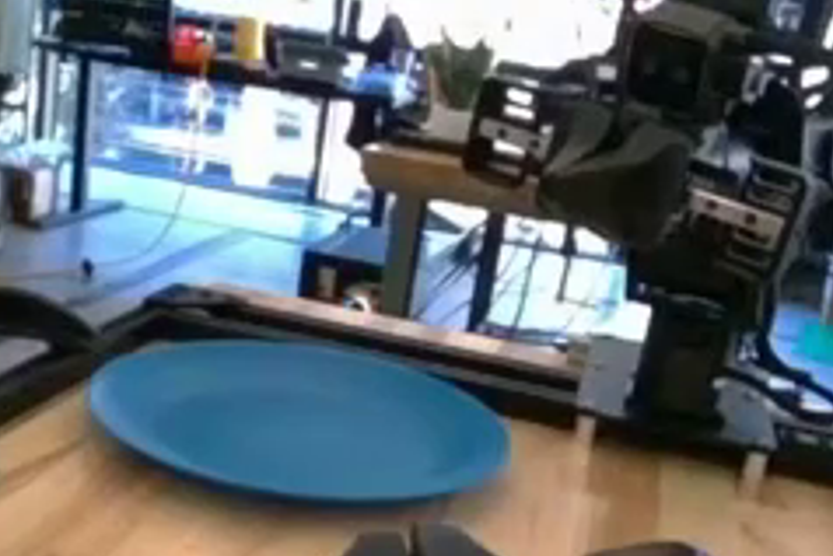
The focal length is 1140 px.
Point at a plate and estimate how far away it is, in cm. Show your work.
Position in the image: (292, 421)
Edge pixels: (91, 402), (505, 443)
Span in the image = √((505 - 91)² + (443 - 402)²) = 416 px
Physical span ≈ 23.6 cm
Depth = focal length × physical span / span in the image = 1140 × 23.6 / 416 = 64.7 cm
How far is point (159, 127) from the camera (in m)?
4.407
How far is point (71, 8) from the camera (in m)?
3.975
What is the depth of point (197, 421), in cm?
66.8
